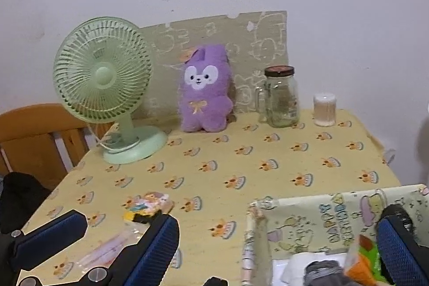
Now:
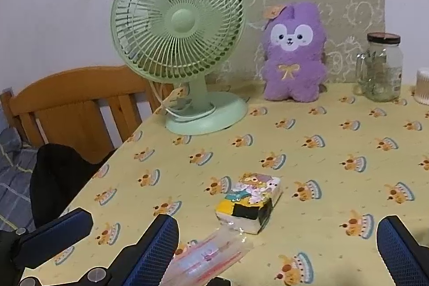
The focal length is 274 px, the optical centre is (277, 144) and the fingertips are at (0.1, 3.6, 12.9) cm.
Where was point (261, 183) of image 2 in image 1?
[156, 199]
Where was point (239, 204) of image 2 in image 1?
[138, 213]
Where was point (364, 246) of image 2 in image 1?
[224, 245]
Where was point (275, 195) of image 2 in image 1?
[165, 207]
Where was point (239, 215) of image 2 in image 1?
[137, 221]
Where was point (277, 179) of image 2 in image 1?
[167, 195]
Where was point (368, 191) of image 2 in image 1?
[239, 203]
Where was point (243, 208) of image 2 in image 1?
[141, 216]
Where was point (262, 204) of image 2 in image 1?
[153, 213]
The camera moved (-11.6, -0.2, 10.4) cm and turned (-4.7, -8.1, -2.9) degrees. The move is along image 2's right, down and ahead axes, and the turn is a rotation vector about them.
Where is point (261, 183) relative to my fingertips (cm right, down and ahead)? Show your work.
In image 1: (156, 199)
Lens distortion: too large to triangulate
Depth: about 31.7 cm
Right of the camera = (x - centre x) * depth / focal length = (261 - 277) * 31.7 / 274 = -1.9 cm
Down from the camera = (y - centre y) * depth / focal length = (183 - 144) * 31.7 / 274 = 4.5 cm
From the fingertips = (right, down, depth) - fingertips = (-1.9, 4.5, 31.7) - (0.1, 3.6, 12.9) = (-2.0, 0.9, 18.8) cm
Between the fingers? no
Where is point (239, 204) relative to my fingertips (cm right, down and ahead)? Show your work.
In image 1: (138, 213)
Lens distortion: too large to triangulate
Depth: about 29.0 cm
Right of the camera: about -4.0 cm
Down from the camera: about 6.5 cm
From the fingertips = (right, down, depth) - fingertips = (-4.0, 6.5, 29.0) - (0.1, 3.6, 12.9) = (-4.1, 2.9, 16.1) cm
Between the fingers? no
